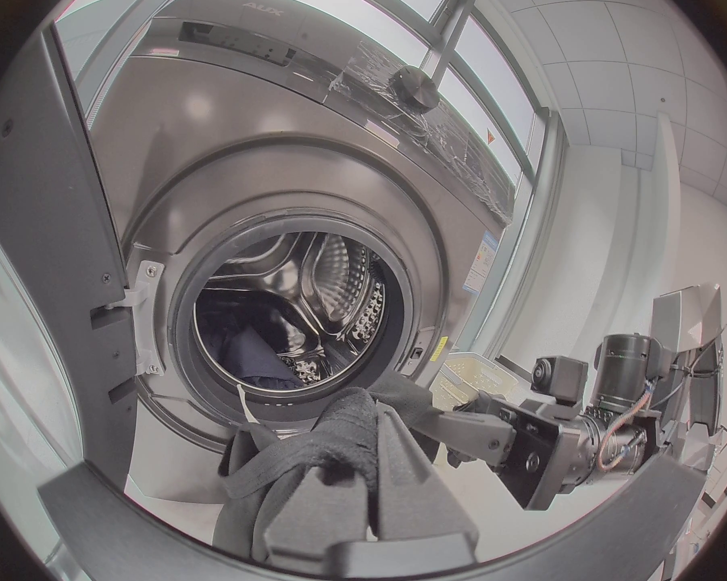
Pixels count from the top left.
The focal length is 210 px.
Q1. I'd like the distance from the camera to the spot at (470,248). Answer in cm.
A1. Roughly 31.4 cm.

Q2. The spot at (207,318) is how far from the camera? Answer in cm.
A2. I'd estimate 42.0 cm.

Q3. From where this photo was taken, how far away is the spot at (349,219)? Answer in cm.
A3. Its depth is about 21.5 cm.

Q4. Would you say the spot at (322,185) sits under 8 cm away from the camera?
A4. Nope.

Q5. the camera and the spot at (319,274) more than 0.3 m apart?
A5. Yep.

